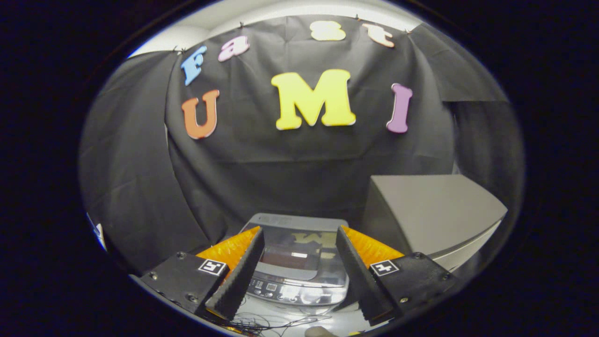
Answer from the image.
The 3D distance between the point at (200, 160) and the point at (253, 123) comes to 43.1 cm.
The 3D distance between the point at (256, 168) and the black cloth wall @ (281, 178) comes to 13.8 cm.
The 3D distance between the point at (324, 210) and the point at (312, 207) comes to 7.0 cm.
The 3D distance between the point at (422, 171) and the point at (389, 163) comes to 22.3 cm.
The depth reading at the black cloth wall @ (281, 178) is 75.4 cm.
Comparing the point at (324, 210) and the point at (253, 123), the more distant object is the point at (324, 210).
